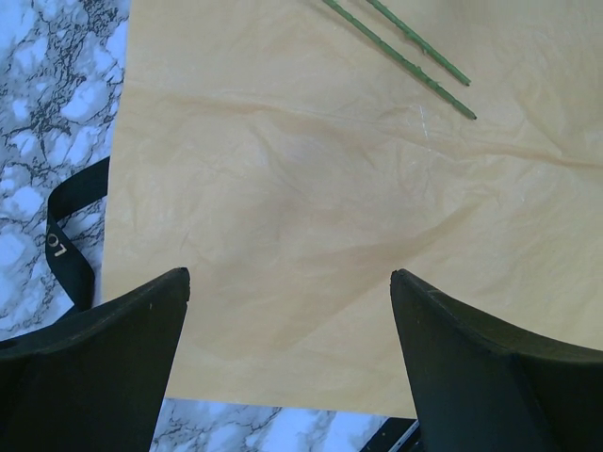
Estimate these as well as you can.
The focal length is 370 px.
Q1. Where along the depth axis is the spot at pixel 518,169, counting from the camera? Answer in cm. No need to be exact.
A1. Approx. 31 cm

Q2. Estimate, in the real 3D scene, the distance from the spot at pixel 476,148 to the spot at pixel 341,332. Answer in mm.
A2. Approx. 192 mm

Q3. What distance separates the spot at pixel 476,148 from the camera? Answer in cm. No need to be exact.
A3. Approx. 30 cm

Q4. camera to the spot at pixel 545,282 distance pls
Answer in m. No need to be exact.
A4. Approx. 0.33 m

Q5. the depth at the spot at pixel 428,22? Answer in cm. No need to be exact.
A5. Approx. 28 cm

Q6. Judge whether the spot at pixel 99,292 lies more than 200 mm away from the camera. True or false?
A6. True

